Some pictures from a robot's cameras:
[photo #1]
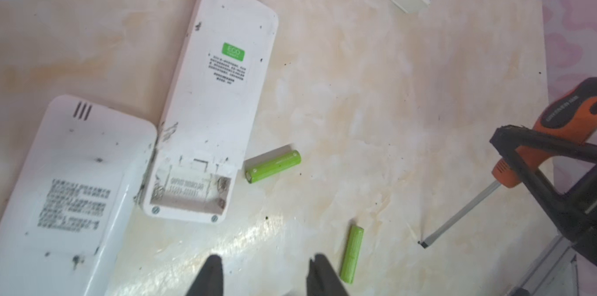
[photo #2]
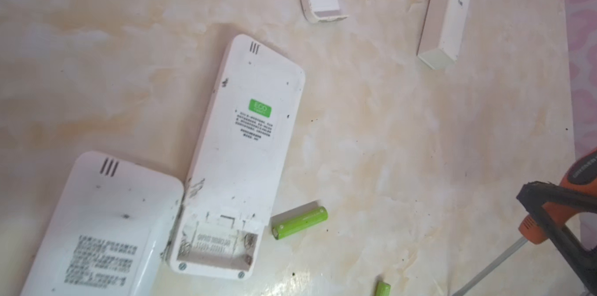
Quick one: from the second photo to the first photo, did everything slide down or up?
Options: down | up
up

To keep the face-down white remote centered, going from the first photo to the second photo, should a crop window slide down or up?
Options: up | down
down

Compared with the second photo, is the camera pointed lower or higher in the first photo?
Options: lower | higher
lower

